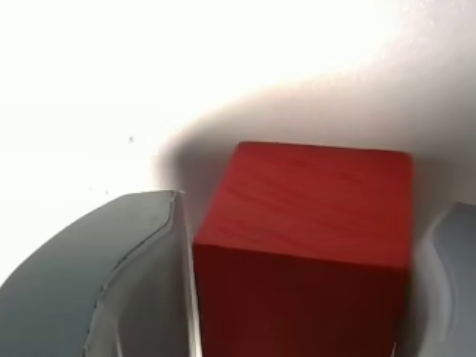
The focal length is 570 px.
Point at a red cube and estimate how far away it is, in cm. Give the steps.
Pixel: (306, 265)
Endpoints: (194, 263), (407, 279)
Size in the image = sqrt((407 - 194)^2 + (279 - 263)^2) = 214 px
Physical size ≈ 3.8 cm
Distance from the camera = focal length * physical size / size in the image = 570 * 3.8 / 214 = 10.1 cm
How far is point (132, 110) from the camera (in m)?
0.141
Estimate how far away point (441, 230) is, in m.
0.092
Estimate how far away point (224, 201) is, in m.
0.116
